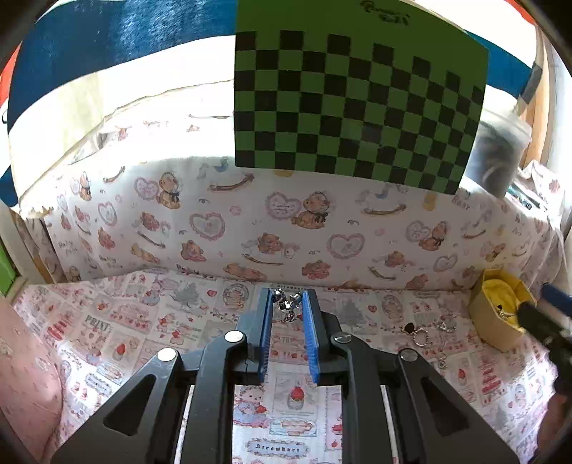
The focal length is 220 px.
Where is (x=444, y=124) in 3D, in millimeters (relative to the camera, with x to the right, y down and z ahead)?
(108, -78, 104)

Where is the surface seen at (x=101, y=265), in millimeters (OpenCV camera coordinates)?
(-274, 41, 242)

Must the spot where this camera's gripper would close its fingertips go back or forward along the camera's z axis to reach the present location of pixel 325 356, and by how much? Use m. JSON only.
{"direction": "back", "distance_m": 0.059}

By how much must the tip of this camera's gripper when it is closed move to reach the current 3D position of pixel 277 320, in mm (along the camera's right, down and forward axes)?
(-7, 45, 72)

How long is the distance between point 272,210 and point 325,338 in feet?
0.413

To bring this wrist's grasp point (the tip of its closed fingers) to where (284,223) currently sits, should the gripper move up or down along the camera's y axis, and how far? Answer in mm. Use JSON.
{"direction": "up", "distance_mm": 48}

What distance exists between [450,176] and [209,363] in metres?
0.189

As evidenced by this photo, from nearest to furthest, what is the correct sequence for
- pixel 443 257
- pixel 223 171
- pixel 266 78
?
pixel 266 78, pixel 223 171, pixel 443 257

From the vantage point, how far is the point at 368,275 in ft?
0.755

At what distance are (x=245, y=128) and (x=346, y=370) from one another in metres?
0.136

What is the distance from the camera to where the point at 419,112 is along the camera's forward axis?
0.103 m

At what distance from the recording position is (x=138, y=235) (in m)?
0.214

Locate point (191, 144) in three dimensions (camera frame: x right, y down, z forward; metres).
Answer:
(-0.091, -0.093, 0.187)

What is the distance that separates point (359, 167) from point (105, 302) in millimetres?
315

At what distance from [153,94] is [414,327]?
0.336 meters

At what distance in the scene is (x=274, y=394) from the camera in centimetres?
14.4

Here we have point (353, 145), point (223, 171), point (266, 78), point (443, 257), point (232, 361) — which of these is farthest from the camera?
point (443, 257)

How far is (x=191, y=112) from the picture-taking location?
23.0 centimetres

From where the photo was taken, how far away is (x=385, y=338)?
19.1 cm

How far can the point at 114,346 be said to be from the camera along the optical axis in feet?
0.510

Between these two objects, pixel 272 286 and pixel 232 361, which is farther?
pixel 272 286

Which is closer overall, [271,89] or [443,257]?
[271,89]

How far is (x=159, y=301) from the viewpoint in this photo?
0.683ft

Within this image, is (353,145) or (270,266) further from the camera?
(270,266)

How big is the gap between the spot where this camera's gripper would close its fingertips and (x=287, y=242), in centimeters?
8.1

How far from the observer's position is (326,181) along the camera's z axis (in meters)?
0.166

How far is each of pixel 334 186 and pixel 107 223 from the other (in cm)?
25.6
